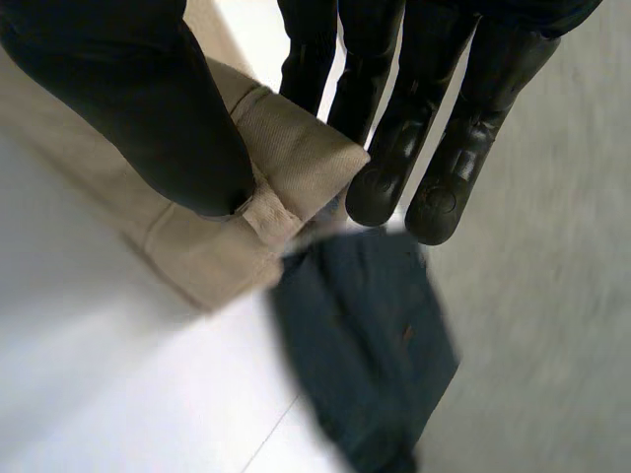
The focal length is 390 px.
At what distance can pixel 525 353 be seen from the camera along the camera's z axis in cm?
66.9

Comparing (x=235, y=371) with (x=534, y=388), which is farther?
(x=534, y=388)

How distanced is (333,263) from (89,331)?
0.181 metres

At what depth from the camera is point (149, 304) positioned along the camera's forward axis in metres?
0.221

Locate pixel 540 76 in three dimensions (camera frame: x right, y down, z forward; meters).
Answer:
(0.326, -0.224, 0.548)

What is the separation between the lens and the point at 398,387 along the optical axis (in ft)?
1.108

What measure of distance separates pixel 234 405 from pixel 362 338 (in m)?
0.114

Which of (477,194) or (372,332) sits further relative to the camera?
(477,194)

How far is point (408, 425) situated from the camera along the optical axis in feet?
1.143

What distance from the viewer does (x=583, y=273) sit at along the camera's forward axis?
23.46 inches

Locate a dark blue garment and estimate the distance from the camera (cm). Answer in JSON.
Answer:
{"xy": [365, 345], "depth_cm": 31.4}

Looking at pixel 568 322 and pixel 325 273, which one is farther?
pixel 568 322

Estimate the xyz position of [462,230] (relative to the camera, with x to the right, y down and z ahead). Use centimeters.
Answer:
(25.5, -0.6, 65.7)

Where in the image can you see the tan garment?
(297,138)

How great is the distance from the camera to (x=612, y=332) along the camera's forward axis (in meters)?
0.601

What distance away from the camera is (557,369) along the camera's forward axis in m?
0.653

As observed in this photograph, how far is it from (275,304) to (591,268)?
532mm

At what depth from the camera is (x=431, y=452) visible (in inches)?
32.10

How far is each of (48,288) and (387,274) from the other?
0.290 metres
